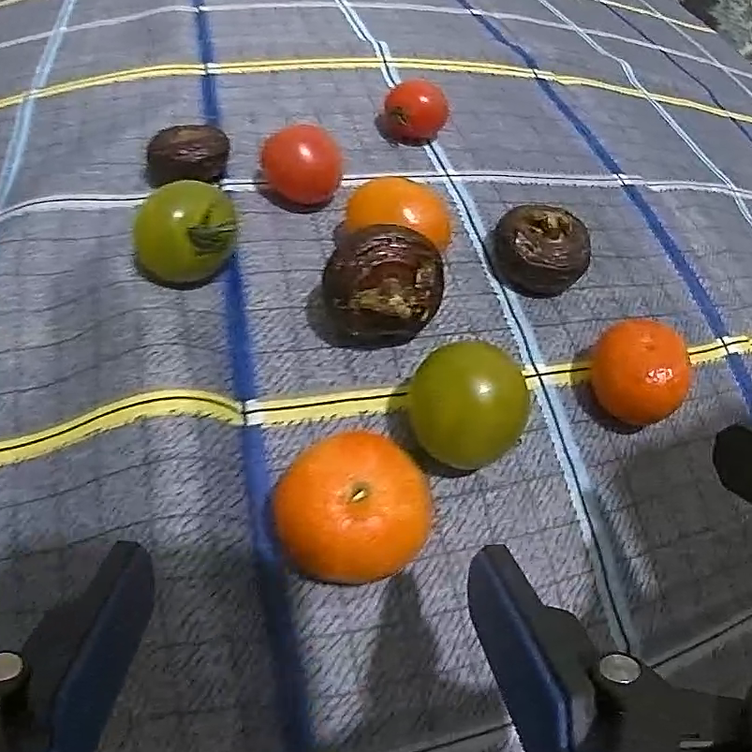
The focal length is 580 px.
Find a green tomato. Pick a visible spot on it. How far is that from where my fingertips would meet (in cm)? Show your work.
Where the fingertips would meet: pixel (306, 548), depth ≈ 13.1 cm
Green tomato: pixel (470, 397), depth ≈ 15.0 cm
Ahead = object depth - fingertip depth = 15.0 - 13.1 = 1.9 cm
Right of the fingertips ≈ 4.4 cm
Down from the fingertips ≈ -3.5 cm
Total distance = √(ahead² + right² + down²) = √(1.9² + 4.4² + (-3.5)²) = 5.9 cm
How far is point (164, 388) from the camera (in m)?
0.170
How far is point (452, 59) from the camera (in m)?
0.309
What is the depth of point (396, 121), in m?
0.245
